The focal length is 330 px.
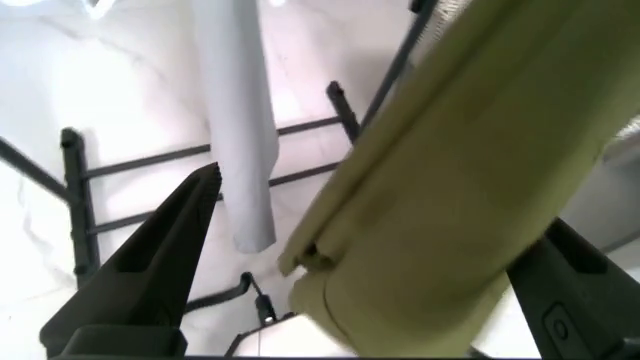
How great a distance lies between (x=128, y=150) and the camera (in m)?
0.825

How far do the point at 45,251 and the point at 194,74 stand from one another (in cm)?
57.6

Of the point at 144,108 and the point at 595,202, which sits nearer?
the point at 144,108

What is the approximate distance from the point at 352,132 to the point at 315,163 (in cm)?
15.0

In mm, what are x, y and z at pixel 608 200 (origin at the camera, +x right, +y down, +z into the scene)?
(960, 63, 1060)

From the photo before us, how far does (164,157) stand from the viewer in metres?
0.832

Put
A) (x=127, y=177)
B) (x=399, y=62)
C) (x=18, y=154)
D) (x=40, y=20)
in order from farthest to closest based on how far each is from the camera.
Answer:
1. (x=40, y=20)
2. (x=127, y=177)
3. (x=399, y=62)
4. (x=18, y=154)

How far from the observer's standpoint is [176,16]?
1.035 meters

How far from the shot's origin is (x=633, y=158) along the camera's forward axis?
1109mm

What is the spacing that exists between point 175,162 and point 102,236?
23.4 centimetres

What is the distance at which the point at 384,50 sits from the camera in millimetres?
1158

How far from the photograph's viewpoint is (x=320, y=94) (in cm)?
102.1

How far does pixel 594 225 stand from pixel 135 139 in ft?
4.479

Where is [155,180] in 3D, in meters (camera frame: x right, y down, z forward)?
(-0.395, -0.002, 0.805)

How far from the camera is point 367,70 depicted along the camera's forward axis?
110.2 centimetres

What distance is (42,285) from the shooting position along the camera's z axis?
2.193ft

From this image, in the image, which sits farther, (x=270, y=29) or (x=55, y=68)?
(x=270, y=29)

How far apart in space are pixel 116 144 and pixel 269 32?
595 millimetres

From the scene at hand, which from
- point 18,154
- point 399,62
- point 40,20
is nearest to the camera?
point 18,154

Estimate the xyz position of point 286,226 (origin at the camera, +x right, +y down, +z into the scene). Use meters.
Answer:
(-0.073, 0.114, 0.822)

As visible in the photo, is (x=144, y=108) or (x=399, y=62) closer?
(x=399, y=62)

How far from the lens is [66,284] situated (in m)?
0.677

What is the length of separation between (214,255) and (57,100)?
23.08 inches
